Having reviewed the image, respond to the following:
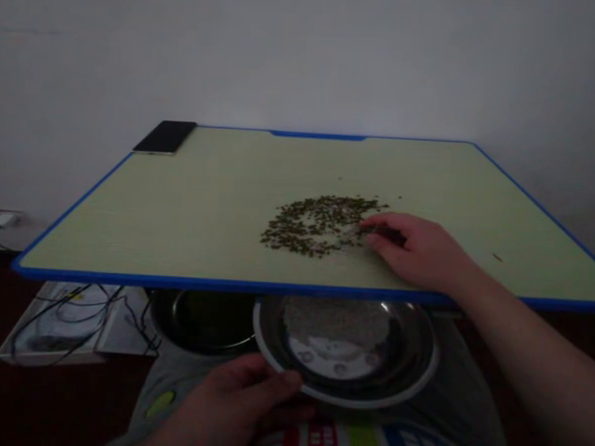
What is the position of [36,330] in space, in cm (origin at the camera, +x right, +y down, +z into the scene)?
(-67.6, 36.4, 88.0)

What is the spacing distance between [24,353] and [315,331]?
84.4 cm

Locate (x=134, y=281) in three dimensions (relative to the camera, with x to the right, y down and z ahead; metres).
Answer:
(-0.158, 0.073, 0.321)

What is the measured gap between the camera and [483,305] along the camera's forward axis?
0.993 feet

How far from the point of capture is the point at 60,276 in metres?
0.324

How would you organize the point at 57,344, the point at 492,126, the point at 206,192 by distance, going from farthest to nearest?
the point at 57,344
the point at 492,126
the point at 206,192

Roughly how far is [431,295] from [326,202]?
192 mm

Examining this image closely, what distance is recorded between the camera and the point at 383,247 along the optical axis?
1.120 feet

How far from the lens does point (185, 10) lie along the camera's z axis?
55.5cm

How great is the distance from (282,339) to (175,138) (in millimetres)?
452

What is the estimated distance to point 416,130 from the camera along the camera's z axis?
60.9cm

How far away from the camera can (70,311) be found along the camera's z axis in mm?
914

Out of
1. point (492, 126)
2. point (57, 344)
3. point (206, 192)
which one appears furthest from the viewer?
point (57, 344)

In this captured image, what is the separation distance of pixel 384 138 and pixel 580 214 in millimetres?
399

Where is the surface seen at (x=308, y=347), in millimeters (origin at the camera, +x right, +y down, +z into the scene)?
(11, 167, 359)

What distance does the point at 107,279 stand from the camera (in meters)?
0.321

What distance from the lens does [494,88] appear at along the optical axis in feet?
1.833

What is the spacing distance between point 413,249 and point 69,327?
3.200 ft

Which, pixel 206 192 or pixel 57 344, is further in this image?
pixel 57 344

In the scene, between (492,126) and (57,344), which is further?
(57,344)

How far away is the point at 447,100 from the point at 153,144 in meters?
0.553

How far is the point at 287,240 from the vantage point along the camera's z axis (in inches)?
15.00
